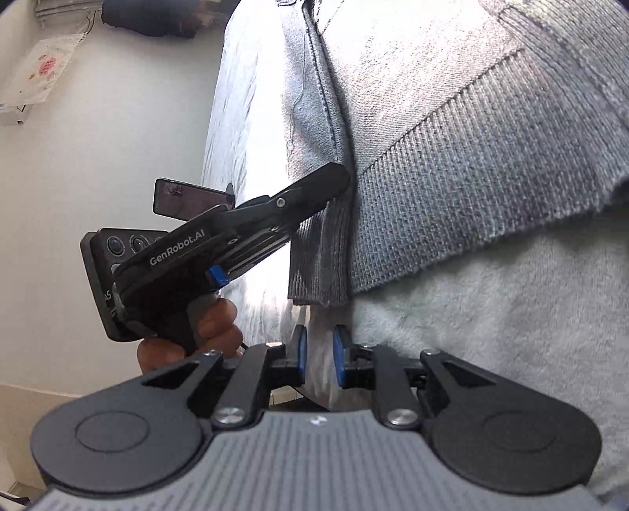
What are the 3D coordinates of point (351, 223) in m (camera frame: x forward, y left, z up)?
(0.157, -0.019, 0.020)

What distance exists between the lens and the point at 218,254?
163 millimetres

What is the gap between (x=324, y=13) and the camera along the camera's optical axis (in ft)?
0.624

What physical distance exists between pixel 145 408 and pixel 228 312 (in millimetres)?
155

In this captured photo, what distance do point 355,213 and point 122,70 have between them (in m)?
2.556

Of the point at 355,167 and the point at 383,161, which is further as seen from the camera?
the point at 355,167

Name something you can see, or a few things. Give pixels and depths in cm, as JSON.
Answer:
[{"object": "sweater", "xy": [452, 157], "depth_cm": 9.5}]

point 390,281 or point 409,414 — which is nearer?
point 409,414

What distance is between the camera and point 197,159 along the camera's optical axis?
1.775 m

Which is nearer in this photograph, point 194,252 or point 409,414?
point 409,414

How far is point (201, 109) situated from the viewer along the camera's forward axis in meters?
1.835

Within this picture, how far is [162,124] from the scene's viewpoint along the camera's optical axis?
1685 millimetres

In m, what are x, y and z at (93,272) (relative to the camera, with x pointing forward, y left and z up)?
(0.173, 0.168, -0.009)

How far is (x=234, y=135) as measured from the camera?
544mm

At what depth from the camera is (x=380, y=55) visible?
130 mm

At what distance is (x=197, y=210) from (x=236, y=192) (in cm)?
11.4

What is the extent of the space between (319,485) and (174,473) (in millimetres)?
27

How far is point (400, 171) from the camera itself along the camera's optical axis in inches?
4.82
